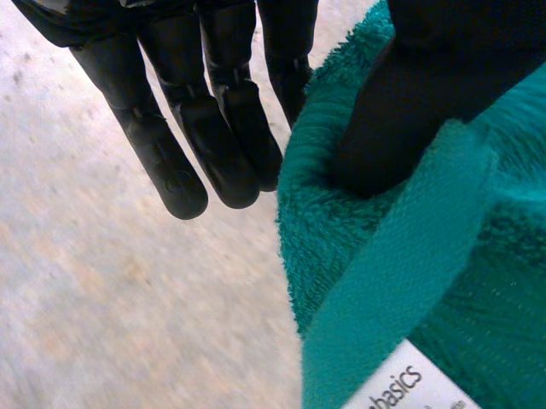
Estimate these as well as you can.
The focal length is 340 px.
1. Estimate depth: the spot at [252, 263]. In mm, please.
532
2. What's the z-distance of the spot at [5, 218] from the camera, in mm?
502
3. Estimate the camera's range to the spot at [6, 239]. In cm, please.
49.7
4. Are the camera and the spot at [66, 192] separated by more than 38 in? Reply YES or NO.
NO
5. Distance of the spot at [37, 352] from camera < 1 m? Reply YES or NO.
YES
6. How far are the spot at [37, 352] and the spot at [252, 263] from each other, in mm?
331
